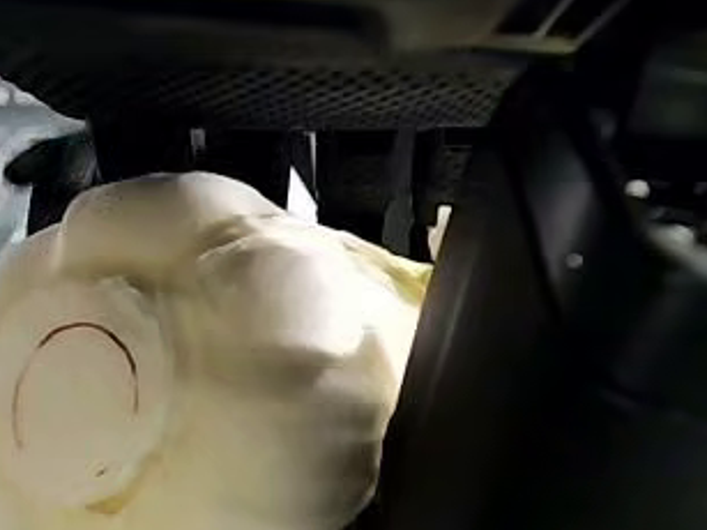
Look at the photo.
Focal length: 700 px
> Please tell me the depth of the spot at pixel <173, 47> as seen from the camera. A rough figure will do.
Its depth is about 6 centimetres.
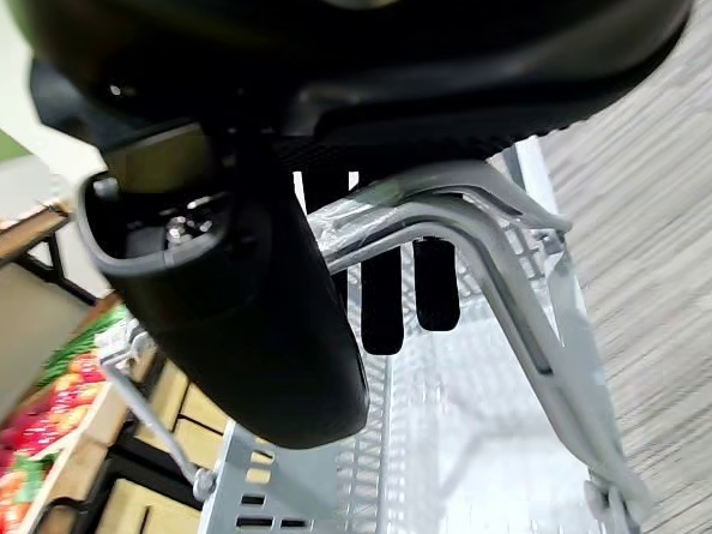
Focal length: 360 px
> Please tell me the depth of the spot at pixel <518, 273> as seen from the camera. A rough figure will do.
Its depth is about 10 centimetres.
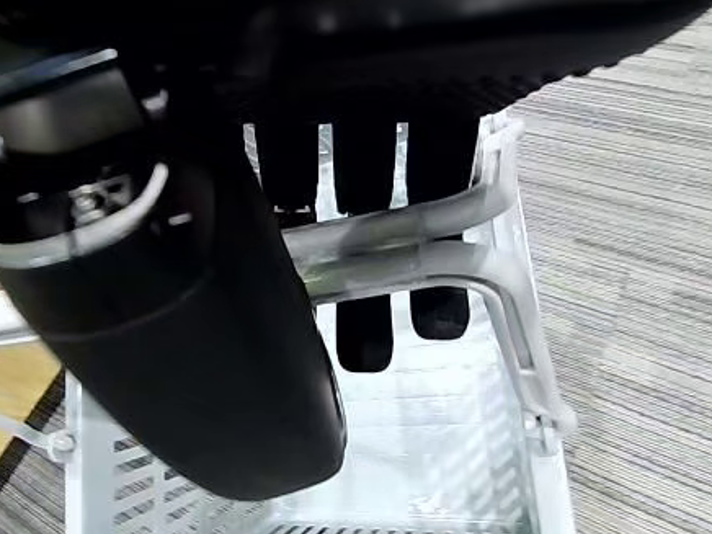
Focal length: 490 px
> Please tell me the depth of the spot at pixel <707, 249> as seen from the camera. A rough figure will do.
Its depth is about 66 centimetres.
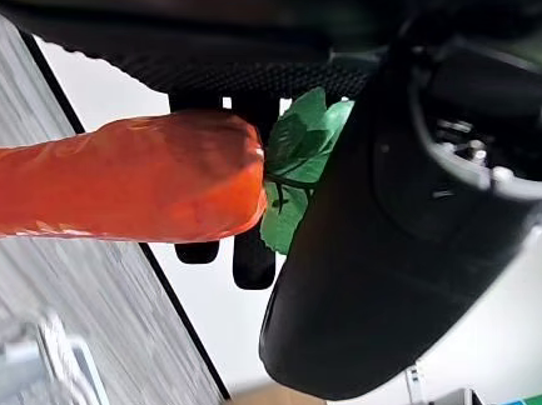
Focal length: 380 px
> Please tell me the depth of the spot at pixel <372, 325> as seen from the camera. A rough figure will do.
Its depth is about 7 centimetres.
